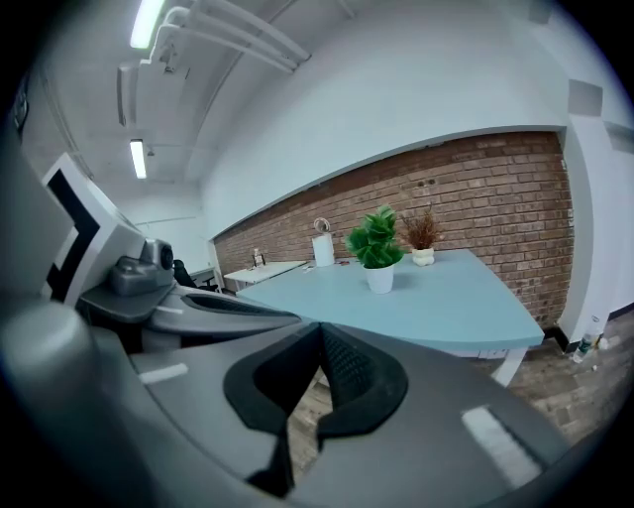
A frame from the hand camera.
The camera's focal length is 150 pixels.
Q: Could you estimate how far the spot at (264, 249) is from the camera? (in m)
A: 1.92 m
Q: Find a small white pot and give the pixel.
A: (380, 281)
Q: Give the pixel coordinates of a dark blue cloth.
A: Dark blue cloth not visible
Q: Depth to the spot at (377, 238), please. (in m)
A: 0.42 m
